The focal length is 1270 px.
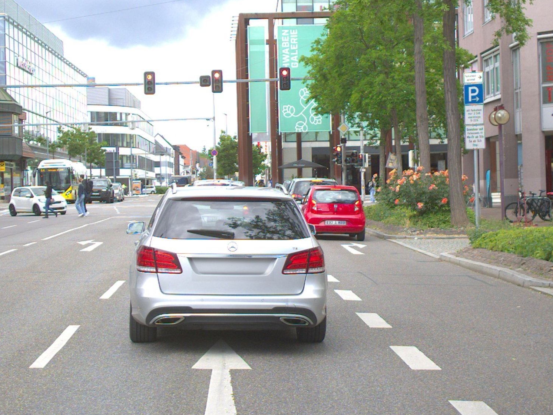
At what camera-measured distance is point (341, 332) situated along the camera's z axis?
1299 cm

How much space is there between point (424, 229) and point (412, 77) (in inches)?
702

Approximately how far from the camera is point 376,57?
44.8 metres

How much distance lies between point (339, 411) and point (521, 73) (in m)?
48.3

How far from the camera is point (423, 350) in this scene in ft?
38.6

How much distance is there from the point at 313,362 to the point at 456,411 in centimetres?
252

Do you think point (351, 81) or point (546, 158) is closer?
point (351, 81)

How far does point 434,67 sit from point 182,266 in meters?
31.1

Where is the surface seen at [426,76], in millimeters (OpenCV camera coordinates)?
(4835, -4193, 41057)

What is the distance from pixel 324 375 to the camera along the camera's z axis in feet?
33.5

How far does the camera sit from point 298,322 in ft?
35.5

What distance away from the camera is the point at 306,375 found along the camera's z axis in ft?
33.4

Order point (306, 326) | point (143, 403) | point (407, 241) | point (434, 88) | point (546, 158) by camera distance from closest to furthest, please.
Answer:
1. point (143, 403)
2. point (306, 326)
3. point (407, 241)
4. point (434, 88)
5. point (546, 158)

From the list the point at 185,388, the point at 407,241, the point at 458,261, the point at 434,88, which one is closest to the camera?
the point at 185,388

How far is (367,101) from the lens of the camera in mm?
44574

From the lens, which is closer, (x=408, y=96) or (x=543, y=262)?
(x=543, y=262)

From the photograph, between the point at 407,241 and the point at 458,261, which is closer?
the point at 458,261

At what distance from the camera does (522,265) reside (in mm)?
21111

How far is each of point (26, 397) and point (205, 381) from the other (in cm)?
158

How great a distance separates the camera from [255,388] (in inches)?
375

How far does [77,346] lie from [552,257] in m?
10.6

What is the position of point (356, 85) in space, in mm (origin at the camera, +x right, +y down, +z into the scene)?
(2913, -4431, 46416)

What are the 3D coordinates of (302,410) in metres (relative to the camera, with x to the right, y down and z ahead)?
(0.18, 1.36, 8.61)
